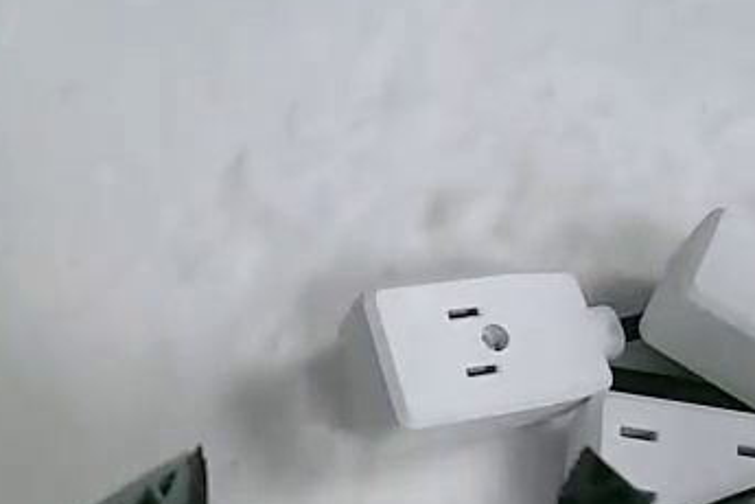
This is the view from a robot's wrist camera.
What's the real length of the white rectangular outlet socket at pixel <506, 349>, longest dimension? Answer: About 4.5 cm.
Find the distance between the white rectangular outlet socket at pixel <506, 349> and the camera. Answer: Depth: 17.0 cm.
The white rectangular outlet socket at pixel <506, 349> less wide than 6 cm? True or false? Answer: True
